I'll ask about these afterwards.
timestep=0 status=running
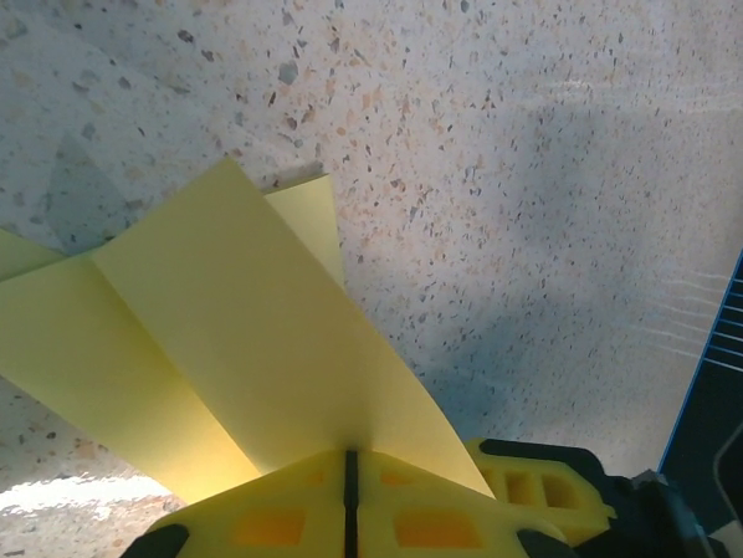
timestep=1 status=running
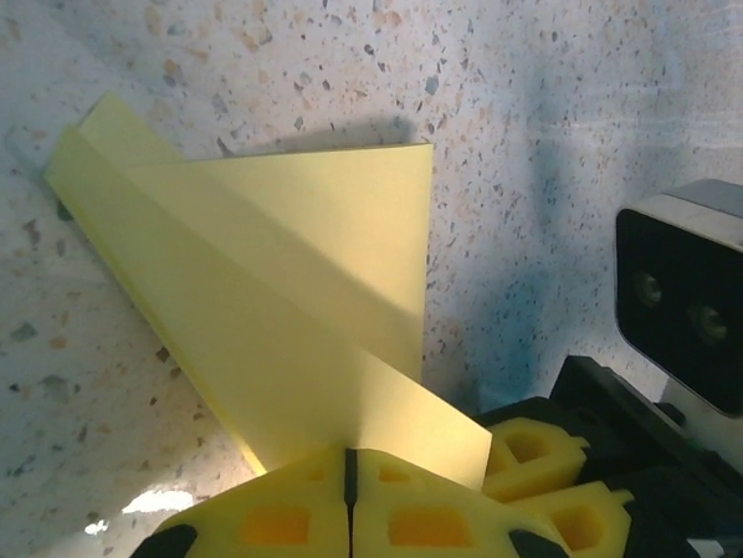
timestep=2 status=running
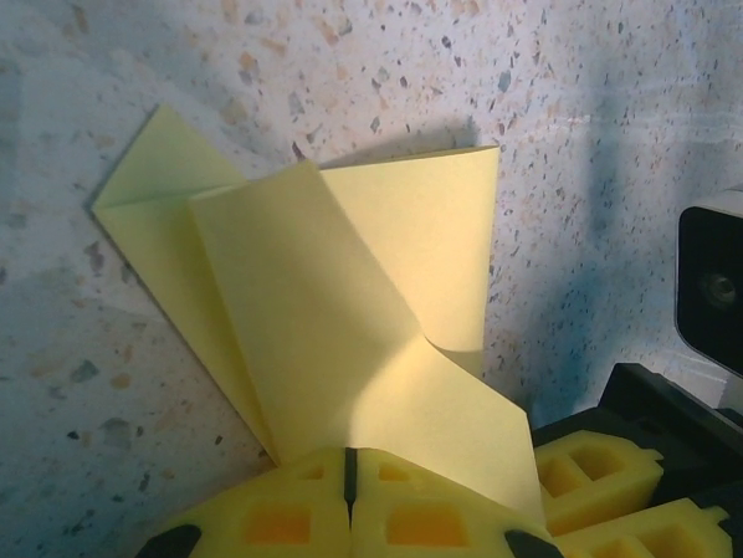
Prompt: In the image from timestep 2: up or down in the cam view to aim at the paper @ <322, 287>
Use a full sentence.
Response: In the camera picture, the vertical way to aim at the paper @ <322, 287> is up.

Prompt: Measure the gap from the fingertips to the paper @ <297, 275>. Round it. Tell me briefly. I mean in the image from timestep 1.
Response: Straight-line range from the fingertips to the paper @ <297, 275>: 4 centimetres.

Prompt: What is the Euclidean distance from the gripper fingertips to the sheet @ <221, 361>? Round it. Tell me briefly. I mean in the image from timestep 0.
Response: Distance from the fingertips to the sheet @ <221, 361>: 3 centimetres.

